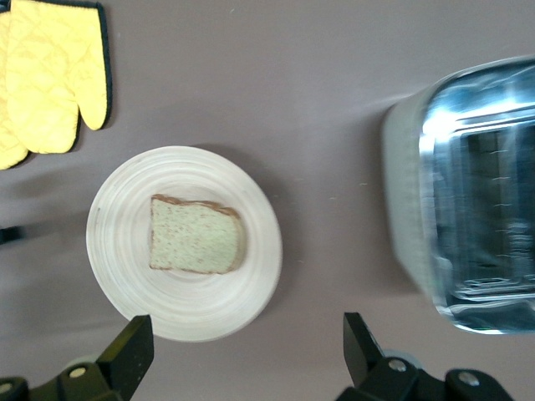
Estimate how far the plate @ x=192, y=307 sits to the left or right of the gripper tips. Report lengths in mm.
left by 110
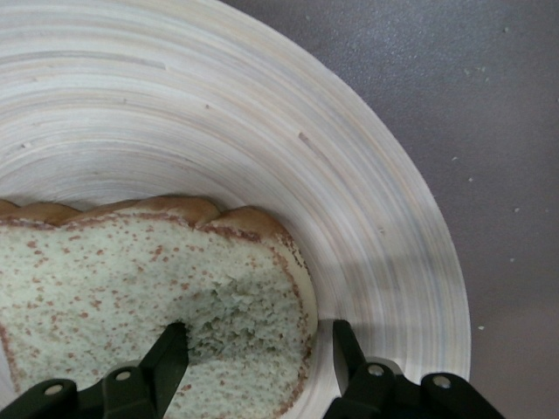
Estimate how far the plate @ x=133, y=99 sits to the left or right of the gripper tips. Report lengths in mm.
left by 45
